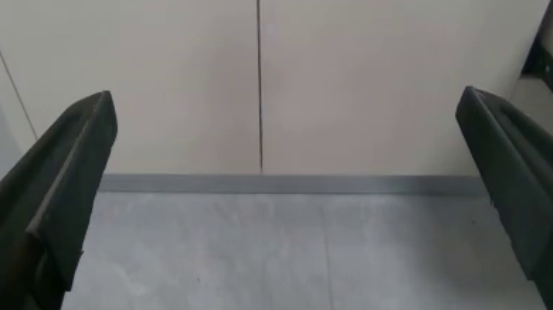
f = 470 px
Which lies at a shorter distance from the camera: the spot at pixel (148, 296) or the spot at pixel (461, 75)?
the spot at pixel (461, 75)
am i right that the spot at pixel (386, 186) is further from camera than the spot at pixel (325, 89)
yes
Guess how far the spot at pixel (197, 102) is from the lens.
approx. 29.1 inches
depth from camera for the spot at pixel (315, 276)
approx. 33.5 inches
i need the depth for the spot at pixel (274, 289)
approx. 32.8 inches
